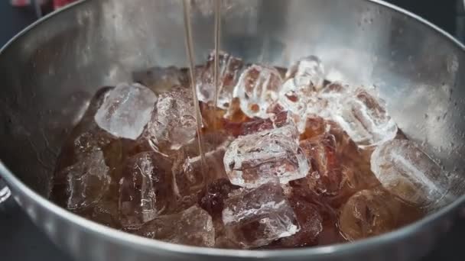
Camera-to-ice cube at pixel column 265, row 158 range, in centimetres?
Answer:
Somewhere near 31.7 centimetres.
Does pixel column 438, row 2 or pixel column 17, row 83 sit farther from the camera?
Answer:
Pixel column 438, row 2 lies farther out.
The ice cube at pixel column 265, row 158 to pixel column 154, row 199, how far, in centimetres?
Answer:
The distance is about 4.9 centimetres.
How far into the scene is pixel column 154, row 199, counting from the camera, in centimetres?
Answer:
Somewhere near 31.0 centimetres.
